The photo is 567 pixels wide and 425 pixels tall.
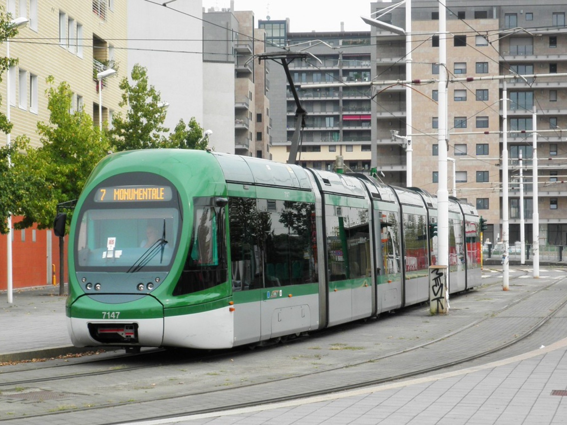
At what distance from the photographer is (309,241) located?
55.4 feet

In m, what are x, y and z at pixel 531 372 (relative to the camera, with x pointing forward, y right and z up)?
(11.80, 3.06, -1.98)

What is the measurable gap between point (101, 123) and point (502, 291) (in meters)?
16.1

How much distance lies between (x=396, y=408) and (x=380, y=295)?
1207 cm

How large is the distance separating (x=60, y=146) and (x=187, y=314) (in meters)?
19.0

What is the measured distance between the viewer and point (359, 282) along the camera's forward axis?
19.5m

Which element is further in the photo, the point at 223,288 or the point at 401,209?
the point at 401,209

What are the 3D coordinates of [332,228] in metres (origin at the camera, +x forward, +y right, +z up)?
(18.09, 0.93, -0.30)

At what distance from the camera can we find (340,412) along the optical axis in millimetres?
8914

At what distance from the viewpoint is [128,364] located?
13.8m

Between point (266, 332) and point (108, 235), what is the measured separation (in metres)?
3.11

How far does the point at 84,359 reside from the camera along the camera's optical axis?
47.8 ft

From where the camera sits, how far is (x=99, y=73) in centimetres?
3809

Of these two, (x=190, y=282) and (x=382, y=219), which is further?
(x=382, y=219)

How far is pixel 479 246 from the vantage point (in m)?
34.8

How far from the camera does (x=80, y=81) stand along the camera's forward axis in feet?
142

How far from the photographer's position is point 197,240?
13429 mm

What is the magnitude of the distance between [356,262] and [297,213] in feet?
10.6

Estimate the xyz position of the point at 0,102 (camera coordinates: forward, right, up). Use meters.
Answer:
(23.09, -6.84, 2.65)

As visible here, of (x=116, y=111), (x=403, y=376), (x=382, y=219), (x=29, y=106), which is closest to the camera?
(x=403, y=376)

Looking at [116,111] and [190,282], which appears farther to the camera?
[116,111]

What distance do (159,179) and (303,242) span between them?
12.2ft

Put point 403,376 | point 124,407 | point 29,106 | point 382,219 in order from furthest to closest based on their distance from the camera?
point 29,106 > point 382,219 > point 403,376 > point 124,407
